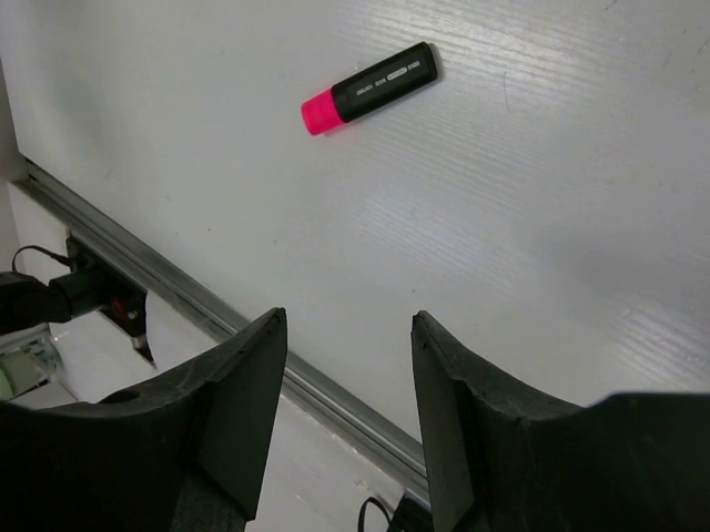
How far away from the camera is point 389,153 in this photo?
1.008 ft

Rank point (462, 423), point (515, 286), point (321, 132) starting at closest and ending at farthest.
point (462, 423)
point (515, 286)
point (321, 132)

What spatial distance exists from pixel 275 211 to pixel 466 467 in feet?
1.139

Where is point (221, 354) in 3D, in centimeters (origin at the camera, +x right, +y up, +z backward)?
(-3.3, -2.1, -10.1)

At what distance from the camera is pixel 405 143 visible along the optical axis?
299mm

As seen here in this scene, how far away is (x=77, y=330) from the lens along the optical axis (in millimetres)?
790

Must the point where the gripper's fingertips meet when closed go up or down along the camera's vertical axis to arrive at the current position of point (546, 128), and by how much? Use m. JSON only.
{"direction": "up", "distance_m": 0.096}

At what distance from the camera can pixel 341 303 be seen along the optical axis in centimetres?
38.2

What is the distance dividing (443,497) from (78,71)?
2.014 feet

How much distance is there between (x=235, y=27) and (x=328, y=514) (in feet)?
1.661

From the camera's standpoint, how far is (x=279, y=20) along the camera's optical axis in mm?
325

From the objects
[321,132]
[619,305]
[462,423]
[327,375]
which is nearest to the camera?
[462,423]

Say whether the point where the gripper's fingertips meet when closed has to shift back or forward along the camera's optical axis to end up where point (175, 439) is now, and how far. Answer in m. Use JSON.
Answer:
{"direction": "back", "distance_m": 0.085}

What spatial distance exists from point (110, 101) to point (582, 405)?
1.816ft

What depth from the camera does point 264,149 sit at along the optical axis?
37.6 cm

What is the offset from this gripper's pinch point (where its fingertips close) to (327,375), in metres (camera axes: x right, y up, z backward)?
(-0.030, -0.091, -0.276)

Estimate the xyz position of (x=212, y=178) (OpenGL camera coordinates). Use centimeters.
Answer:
(-15.1, 8.3, -43.0)

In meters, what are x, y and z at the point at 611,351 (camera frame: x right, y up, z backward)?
(0.151, -0.054, -0.263)

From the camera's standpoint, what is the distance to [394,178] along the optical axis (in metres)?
0.312

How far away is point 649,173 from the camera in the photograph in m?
0.224

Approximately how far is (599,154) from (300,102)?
216mm

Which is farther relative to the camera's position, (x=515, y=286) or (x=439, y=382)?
(x=515, y=286)

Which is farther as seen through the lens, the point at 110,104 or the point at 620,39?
the point at 110,104

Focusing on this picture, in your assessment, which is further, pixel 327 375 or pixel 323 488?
pixel 323 488

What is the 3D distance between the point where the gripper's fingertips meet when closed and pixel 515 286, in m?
0.172

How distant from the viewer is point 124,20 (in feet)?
1.407

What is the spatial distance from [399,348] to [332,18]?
253mm
